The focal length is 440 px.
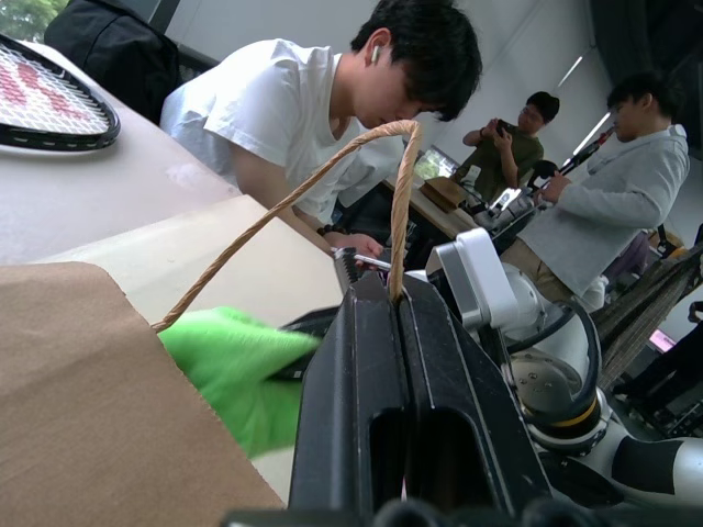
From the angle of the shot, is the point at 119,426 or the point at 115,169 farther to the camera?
the point at 115,169

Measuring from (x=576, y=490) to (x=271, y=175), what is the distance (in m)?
0.63

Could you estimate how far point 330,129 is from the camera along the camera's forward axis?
860 millimetres

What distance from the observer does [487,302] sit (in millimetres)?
206

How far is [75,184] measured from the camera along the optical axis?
0.40m

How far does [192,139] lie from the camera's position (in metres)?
0.78

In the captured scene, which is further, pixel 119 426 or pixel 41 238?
pixel 41 238

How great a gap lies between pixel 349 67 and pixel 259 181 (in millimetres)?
272

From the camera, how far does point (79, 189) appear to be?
39.8 cm

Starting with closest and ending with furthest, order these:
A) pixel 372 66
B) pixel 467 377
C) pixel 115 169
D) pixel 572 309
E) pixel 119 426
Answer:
pixel 467 377 < pixel 119 426 < pixel 572 309 < pixel 115 169 < pixel 372 66

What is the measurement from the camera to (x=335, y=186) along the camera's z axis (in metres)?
1.07

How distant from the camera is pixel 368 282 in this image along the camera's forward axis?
3.36 inches

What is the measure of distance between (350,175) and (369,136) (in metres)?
1.00

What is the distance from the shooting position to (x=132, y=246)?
38.3 centimetres

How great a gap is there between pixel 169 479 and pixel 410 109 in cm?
74.3

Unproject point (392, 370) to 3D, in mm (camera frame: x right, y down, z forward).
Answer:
(6, 15, 63)

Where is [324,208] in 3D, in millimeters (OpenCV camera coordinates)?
(-66, -144, 1087)

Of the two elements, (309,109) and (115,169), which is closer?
(115,169)

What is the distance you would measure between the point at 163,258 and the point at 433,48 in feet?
1.81

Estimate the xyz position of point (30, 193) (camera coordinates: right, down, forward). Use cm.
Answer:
(-26.4, -5.9, 35.1)

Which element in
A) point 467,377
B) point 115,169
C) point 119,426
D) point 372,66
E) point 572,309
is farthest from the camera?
point 372,66

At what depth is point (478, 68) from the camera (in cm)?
73.7

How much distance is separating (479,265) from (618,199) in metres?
1.31
